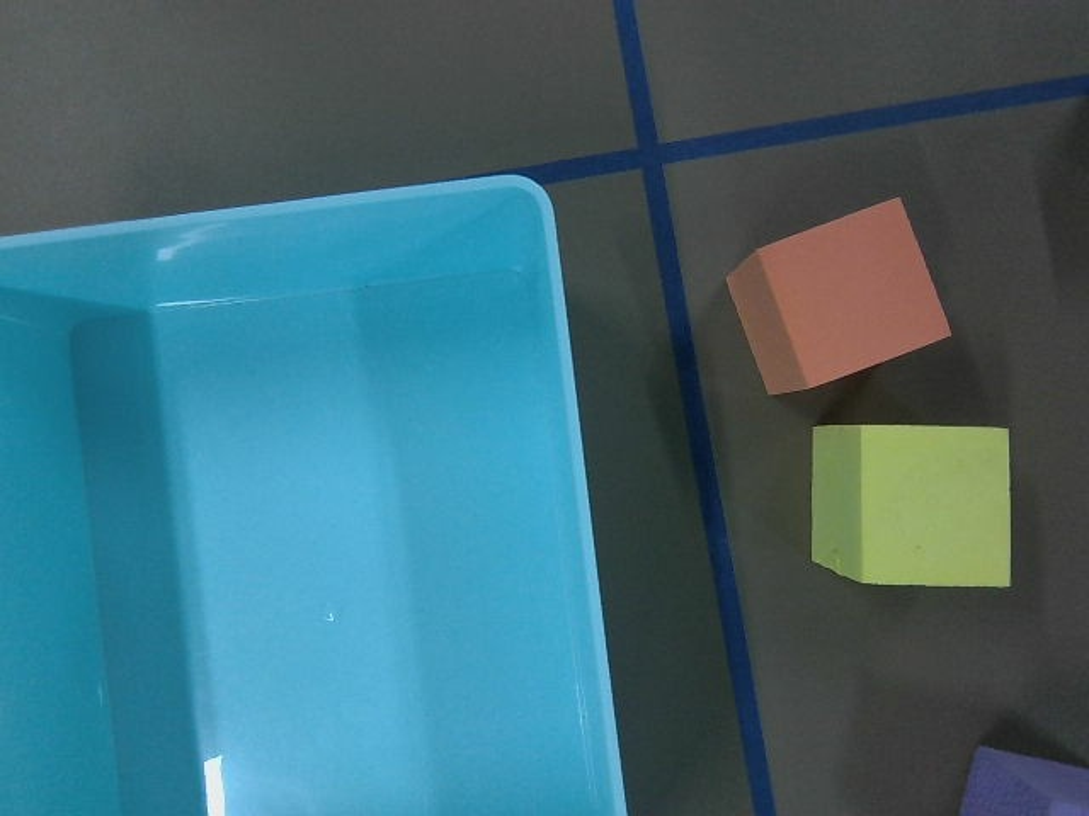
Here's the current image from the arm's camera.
The orange cube at pixel column 838, row 298 doesn't move. Which direction in the frame, up or down, does the purple cube at pixel column 1008, row 782 have to travel to reach it?
Up
Does the orange cube at pixel column 838, row 298 come in wider than 4 centimetres?
Yes
Which side of the image would the purple cube at pixel column 1008, row 782 move toward on its way to the orange cube at pixel column 838, row 298, the left or the right?
Left
